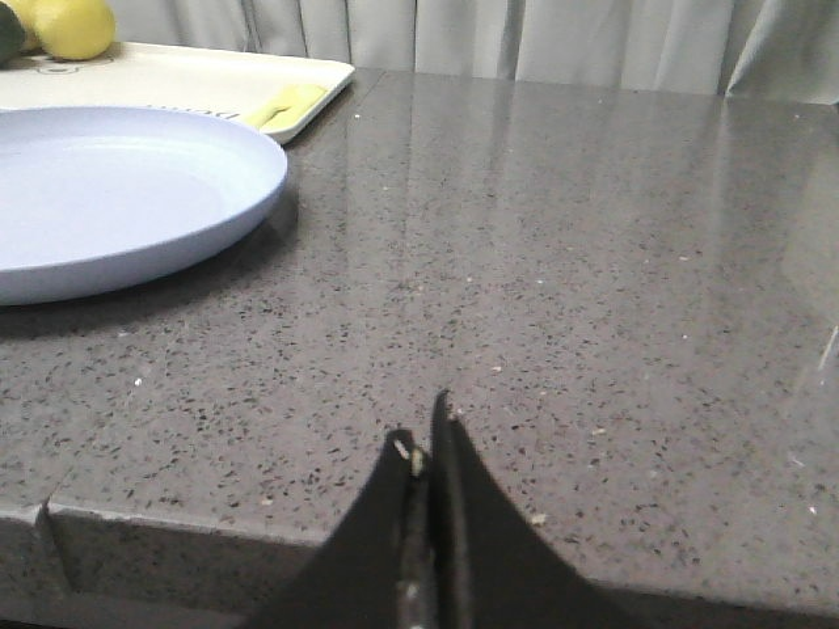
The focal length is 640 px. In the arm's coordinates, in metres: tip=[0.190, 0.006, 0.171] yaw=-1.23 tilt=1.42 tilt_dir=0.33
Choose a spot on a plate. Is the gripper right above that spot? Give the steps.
Plate: at (121, 197)
Going straight down, the gripper lands: below the image
Gap right in the image ≈ -0.168 m
Gap up in the image ≈ 0.262 m
Image right, in the arm's axes = (cos(yaw), sin(yaw)) = (cos(-1.23), sin(-1.23)) = (0.334, -0.942)
Image up, in the arm's axes = (-sin(yaw), cos(yaw)) = (0.942, 0.334)
Move = gap right * image right + gap up * image up = -0.168 * (0.334, -0.942) + 0.262 * (0.942, 0.334) = (0.191, 0.246) m
Target = tip + move = (0.190, 0.006) + (0.191, 0.246) = (0.381, 0.252) m
Distance to move = sqrt(0.191^2 + 0.246^2) = 0.311 m
Lined up (within 0.02 m)? 0.311 >= 0.02, so no
